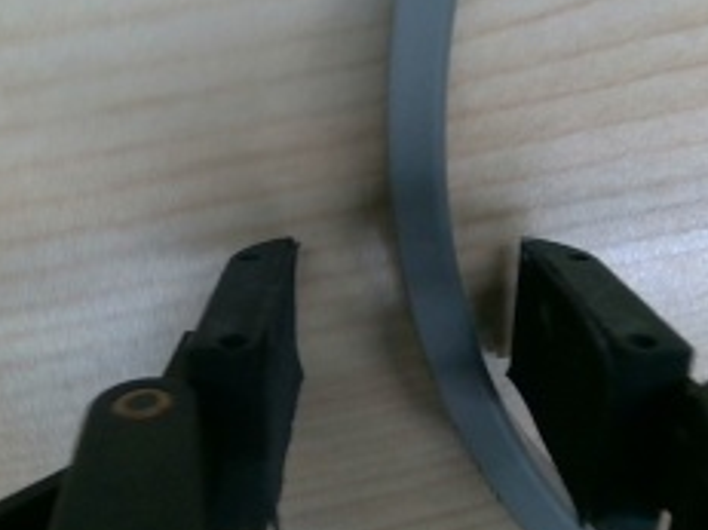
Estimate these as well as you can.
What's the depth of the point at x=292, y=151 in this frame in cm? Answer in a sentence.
The camera sees the point at x=292, y=151 at a depth of 10 cm.
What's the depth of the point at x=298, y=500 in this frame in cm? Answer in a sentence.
The camera sees the point at x=298, y=500 at a depth of 12 cm.
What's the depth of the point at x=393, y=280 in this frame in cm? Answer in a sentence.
The camera sees the point at x=393, y=280 at a depth of 11 cm.
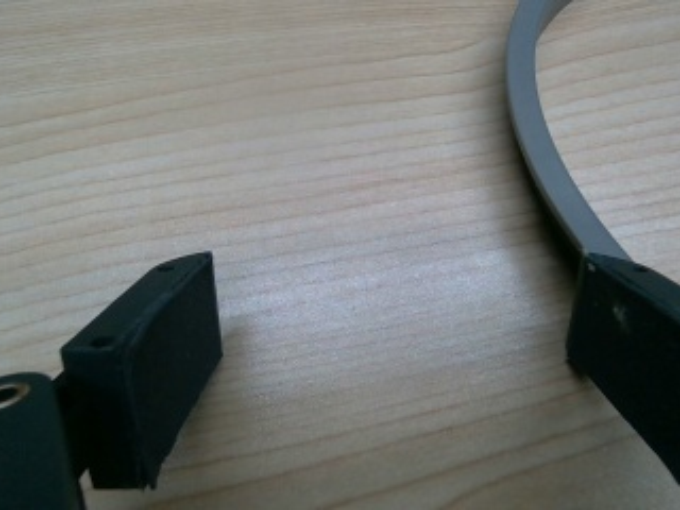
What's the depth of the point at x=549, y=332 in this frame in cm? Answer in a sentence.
The camera sees the point at x=549, y=332 at a depth of 10 cm.
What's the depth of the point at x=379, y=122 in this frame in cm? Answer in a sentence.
The camera sees the point at x=379, y=122 at a depth of 13 cm.
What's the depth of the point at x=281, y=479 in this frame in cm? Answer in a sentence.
The camera sees the point at x=281, y=479 at a depth of 9 cm.
